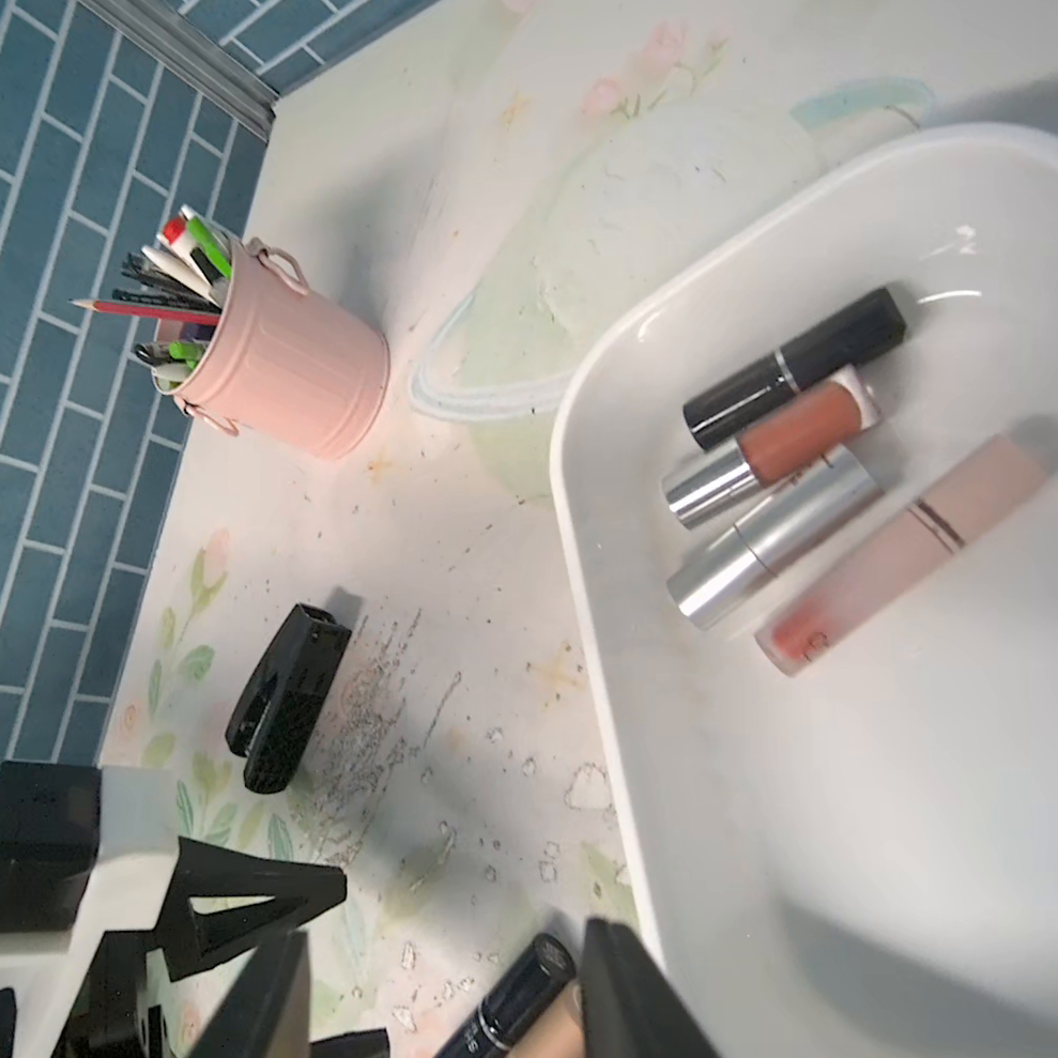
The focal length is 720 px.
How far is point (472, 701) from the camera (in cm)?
35.9
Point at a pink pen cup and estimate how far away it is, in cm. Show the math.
Position in the image: (291, 376)
Endpoints: (216, 326), (384, 395)
Size in the image = √((384 − 216)² + (395 − 326)²) = 182 px
Actual size ≈ 11.5 cm
Depth = focal length × actual size ÷ size in the image = 720 × 11.5 ÷ 182 = 45.5 cm
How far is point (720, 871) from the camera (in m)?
0.25
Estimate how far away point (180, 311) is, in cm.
43.5
